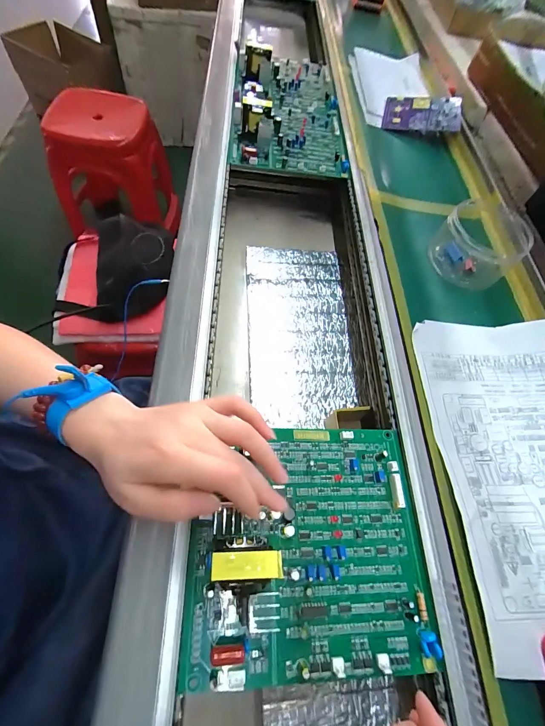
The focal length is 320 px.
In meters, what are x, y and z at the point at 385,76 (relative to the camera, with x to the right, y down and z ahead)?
(0.228, -0.576, 0.646)

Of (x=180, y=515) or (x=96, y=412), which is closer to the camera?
(x=180, y=515)

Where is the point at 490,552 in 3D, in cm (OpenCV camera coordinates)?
(17.2, 15.0, 25.4)

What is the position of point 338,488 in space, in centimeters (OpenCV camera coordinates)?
(5.8, 11.1, 28.4)

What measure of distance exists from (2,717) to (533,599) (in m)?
0.43

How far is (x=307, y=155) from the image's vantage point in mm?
514

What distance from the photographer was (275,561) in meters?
0.21

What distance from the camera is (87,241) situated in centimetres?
70.8

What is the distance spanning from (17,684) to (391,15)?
1.39 meters

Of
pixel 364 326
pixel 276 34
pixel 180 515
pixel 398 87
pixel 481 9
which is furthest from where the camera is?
pixel 276 34

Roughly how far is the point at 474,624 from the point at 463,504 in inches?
3.21

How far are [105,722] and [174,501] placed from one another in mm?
152

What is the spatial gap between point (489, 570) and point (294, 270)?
0.44m

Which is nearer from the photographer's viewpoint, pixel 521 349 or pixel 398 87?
pixel 521 349

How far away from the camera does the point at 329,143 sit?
0.53m

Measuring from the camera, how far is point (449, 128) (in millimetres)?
541

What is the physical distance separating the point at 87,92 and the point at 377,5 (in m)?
0.95

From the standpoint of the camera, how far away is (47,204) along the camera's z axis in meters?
1.65

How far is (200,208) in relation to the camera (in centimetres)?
40.0

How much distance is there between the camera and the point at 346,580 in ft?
0.83

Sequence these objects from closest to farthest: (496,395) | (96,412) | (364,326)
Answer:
1. (96,412)
2. (496,395)
3. (364,326)

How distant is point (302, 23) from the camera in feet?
3.76

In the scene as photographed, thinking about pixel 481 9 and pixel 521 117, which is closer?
pixel 521 117
